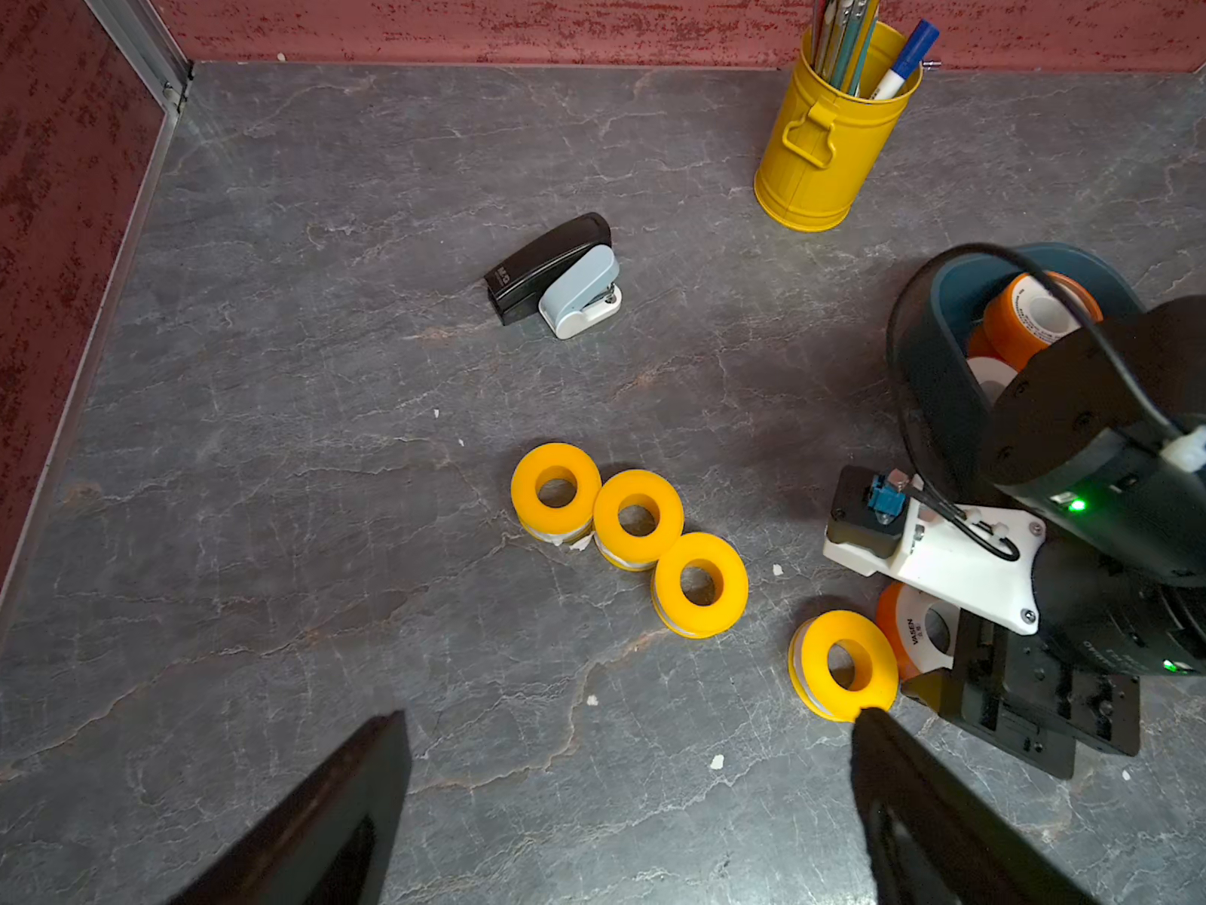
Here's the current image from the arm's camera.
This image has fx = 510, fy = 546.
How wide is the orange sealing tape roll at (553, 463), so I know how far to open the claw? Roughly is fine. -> The width of the orange sealing tape roll at (553, 463) is 54 mm.
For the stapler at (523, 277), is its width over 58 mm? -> Yes.
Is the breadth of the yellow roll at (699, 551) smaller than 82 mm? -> Yes.
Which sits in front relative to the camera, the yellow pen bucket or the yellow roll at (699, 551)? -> Between the yellow pen bucket and the yellow roll at (699, 551), the one closer to the camera is the yellow roll.
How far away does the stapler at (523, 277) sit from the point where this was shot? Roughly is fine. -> The scene depth at the stapler at (523, 277) is 372 mm.
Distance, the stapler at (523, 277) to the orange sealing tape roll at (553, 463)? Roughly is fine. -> As the crow flies, the stapler at (523, 277) to the orange sealing tape roll at (553, 463) is 135 mm.
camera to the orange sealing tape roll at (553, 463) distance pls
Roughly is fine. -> The orange sealing tape roll at (553, 463) is at a depth of 332 mm.
